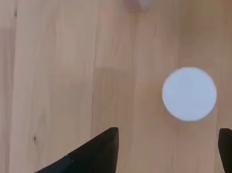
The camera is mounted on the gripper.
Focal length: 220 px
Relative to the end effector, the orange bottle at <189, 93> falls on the right.
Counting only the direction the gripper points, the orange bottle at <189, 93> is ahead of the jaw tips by 2.8 inches.
